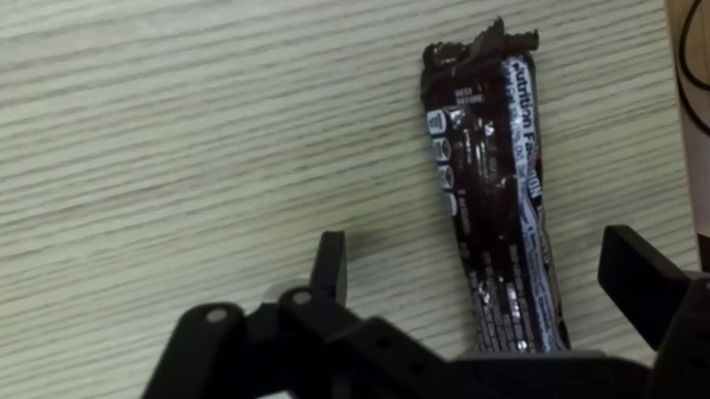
Find the distance between the dark snack bar located at column 495, row 213 and the camera. Answer in millimetres. Leave out the unit.
145
How far back from the lens is the table located at column 185, row 179? Answer in millimetres. Leave out the unit.
162
please estimate depth for the spot at column 441, row 118
Answer in millimetres. Leave out the unit.
146
How far away does the spot at column 338, row 172 sit from the point where this was shot? Answer in millimetres. Leave out the unit.
164
What depth does the camera see the spot at column 387, row 46 at? Answer in millimetres. Leave out the unit.
157
How far does the camera sit from the spot at column 336, row 108? Answer in millimetres. Leave out the unit.
160
How far away from the viewer does the spot at column 375, row 49 sit? Answer in millimetres. Leave out the unit.
157
Distance of the spot at column 354, row 87 from the lens? Answer in millimetres. Leave out the unit.
159
